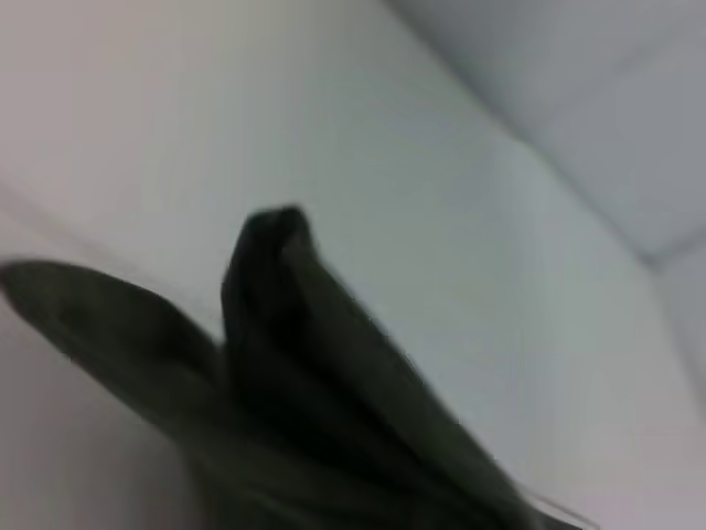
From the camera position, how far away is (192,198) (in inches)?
15.48

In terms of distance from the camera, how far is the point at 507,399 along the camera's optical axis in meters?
0.559

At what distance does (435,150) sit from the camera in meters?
0.710

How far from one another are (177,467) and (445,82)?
0.665 metres

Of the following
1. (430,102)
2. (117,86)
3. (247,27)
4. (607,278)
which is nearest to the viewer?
(117,86)

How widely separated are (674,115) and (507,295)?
1.567 feet

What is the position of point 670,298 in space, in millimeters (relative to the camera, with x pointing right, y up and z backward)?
(519, -47, -1084)

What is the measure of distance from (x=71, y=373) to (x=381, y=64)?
523mm

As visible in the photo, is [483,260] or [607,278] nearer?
[483,260]

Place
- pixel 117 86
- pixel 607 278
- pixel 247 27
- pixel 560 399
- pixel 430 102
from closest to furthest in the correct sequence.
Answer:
pixel 117 86 → pixel 247 27 → pixel 560 399 → pixel 430 102 → pixel 607 278

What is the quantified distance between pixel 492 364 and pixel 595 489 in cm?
14.9

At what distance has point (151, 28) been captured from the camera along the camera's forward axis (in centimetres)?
44.2

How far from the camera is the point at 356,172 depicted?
557 millimetres

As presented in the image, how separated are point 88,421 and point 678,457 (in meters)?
0.740

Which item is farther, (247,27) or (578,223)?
(578,223)

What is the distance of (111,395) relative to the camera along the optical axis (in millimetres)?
294

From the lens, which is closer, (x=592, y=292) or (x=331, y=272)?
(x=331, y=272)

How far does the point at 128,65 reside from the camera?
0.408 meters

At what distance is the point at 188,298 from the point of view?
352 millimetres

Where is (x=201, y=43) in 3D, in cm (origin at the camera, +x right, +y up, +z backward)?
(-10.1, 15.9, -47.7)

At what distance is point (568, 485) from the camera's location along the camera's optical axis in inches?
22.14

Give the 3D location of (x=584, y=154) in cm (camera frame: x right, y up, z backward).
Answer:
(35.1, 16.9, -99.5)

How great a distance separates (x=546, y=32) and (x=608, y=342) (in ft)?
1.298
